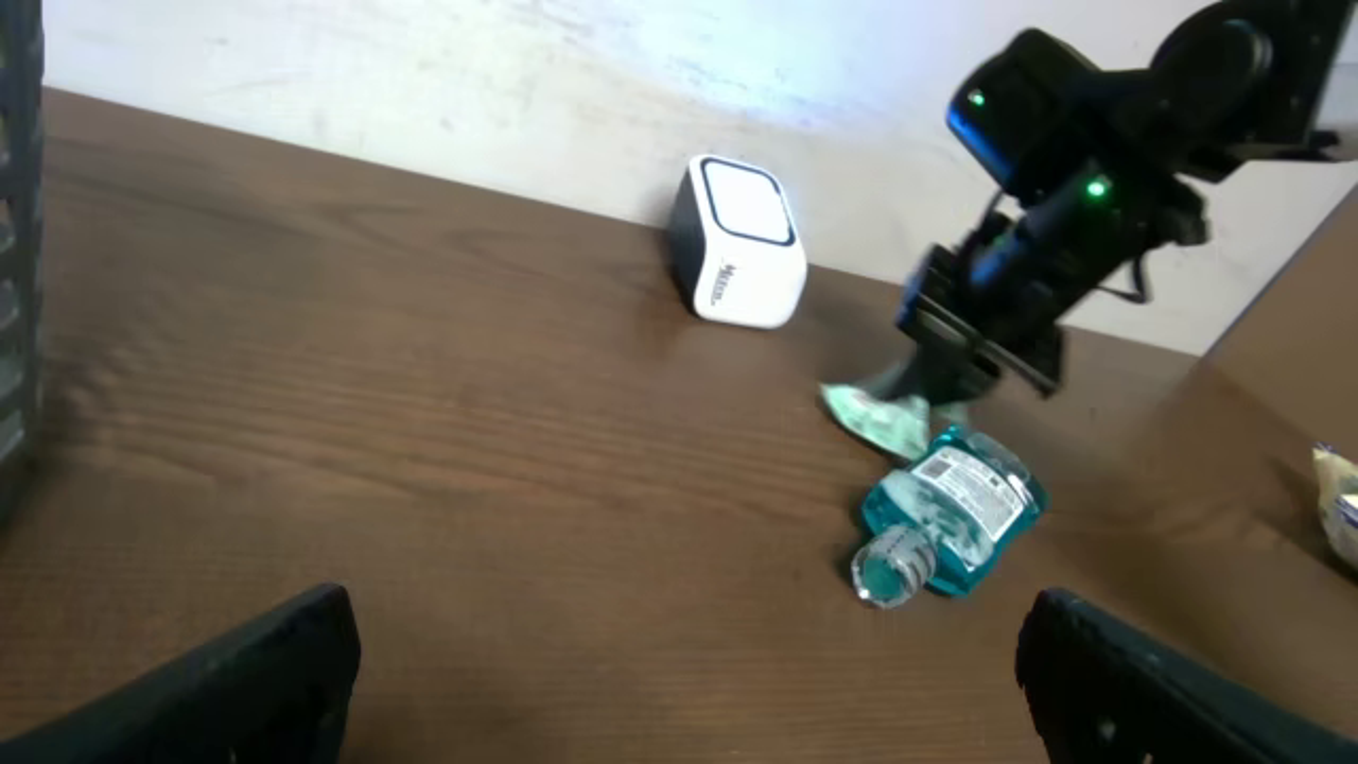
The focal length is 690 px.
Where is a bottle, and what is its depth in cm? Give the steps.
Location: (949, 508)
Endpoints: (887, 477), (985, 574)
Span in the image = sqrt((985 - 887)^2 + (574 - 477)^2) = 138 px
Real span: about 6.8 cm
Distance = focal length * real span / span in the image = 690 * 6.8 / 138 = 34.0 cm
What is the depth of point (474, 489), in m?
0.310
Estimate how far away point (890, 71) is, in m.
0.578
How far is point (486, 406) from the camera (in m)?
0.356
